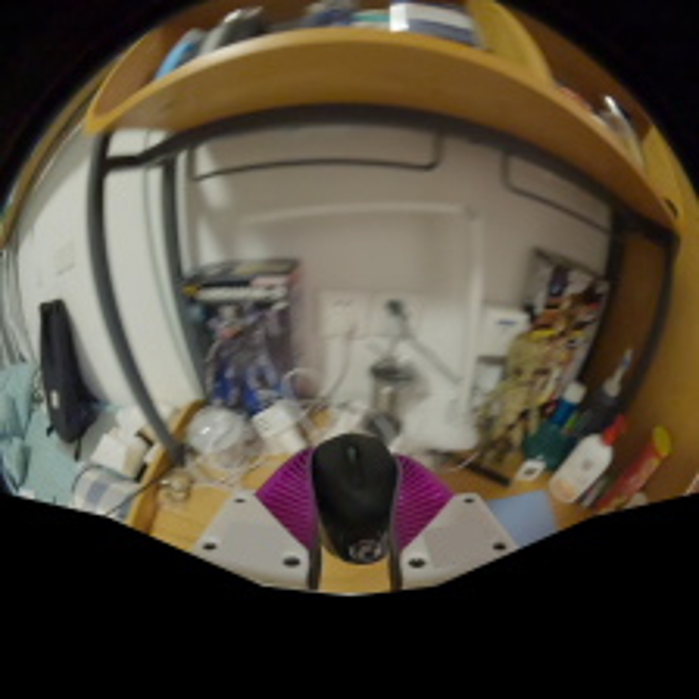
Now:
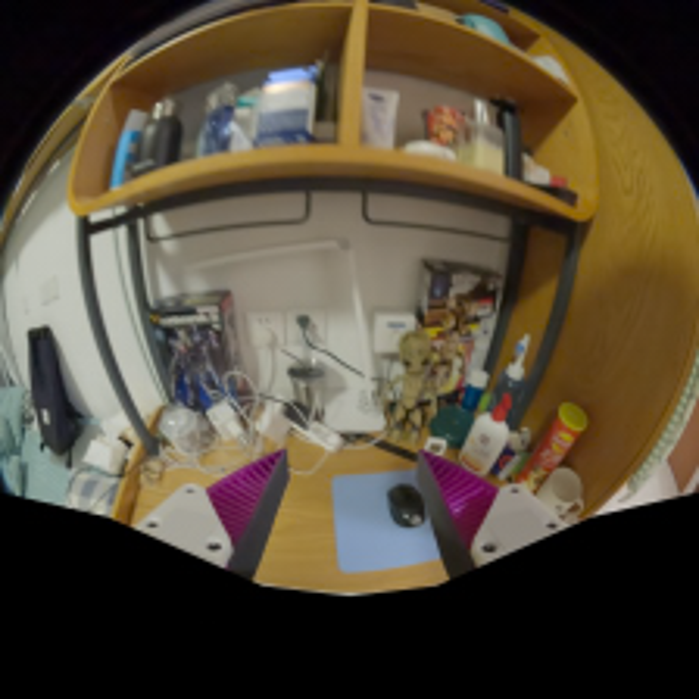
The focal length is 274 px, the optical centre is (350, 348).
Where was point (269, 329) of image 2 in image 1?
[348, 315]
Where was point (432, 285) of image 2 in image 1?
[552, 280]
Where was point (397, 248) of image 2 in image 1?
[512, 230]
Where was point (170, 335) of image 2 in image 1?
[210, 314]
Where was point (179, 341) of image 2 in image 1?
[223, 323]
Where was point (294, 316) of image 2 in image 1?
[384, 301]
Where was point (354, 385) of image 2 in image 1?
[442, 392]
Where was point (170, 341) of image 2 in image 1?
[210, 322]
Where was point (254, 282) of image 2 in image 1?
[333, 251]
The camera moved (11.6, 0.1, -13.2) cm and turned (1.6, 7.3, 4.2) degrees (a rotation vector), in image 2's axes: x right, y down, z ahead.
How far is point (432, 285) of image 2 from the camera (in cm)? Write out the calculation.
Match in image 1: (552, 280)
Lens distortion: too large to triangulate
Depth ≈ 52.8 cm
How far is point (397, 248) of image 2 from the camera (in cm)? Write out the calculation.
Match in image 1: (512, 230)
Lens distortion: too large to triangulate
Depth ≈ 55.4 cm
